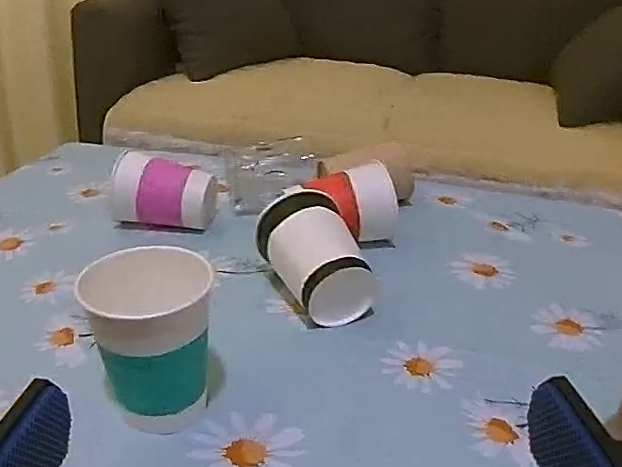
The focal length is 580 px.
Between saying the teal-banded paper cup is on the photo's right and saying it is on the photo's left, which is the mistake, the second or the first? the first
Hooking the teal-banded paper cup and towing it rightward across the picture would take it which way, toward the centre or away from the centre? toward the centre
